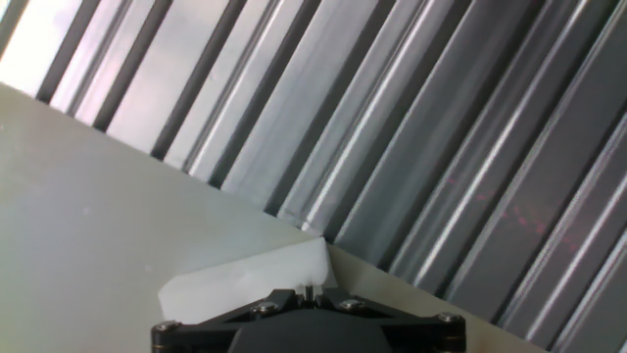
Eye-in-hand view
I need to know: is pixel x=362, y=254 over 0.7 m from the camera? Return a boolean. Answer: False
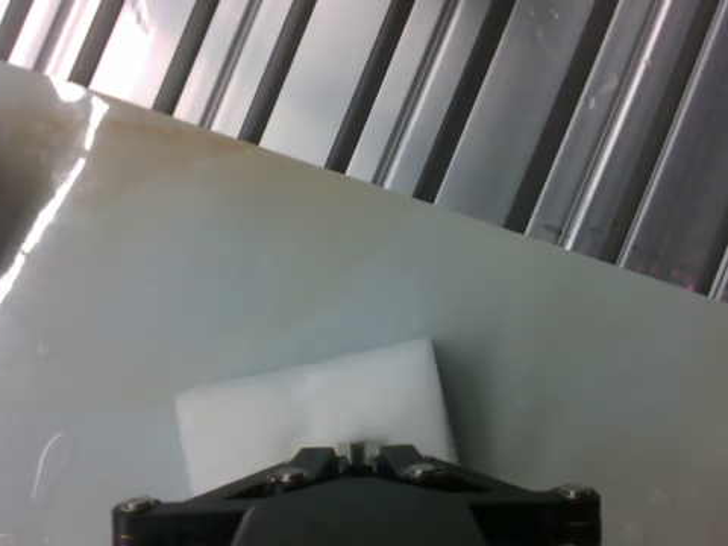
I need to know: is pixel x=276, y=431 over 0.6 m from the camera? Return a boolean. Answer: False
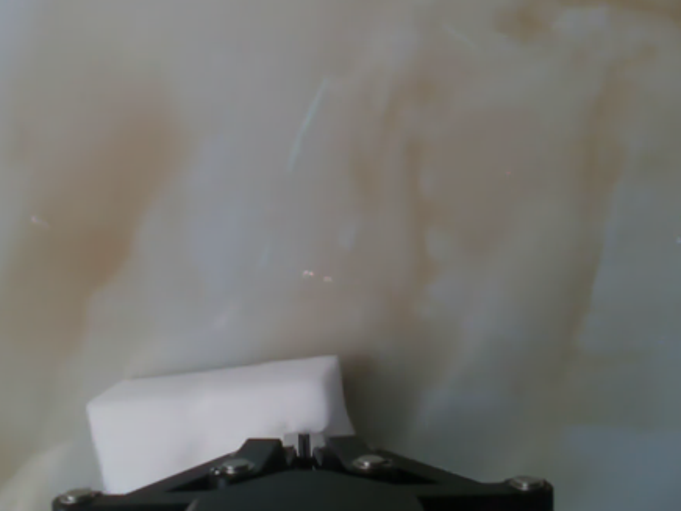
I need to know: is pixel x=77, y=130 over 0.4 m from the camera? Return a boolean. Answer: False
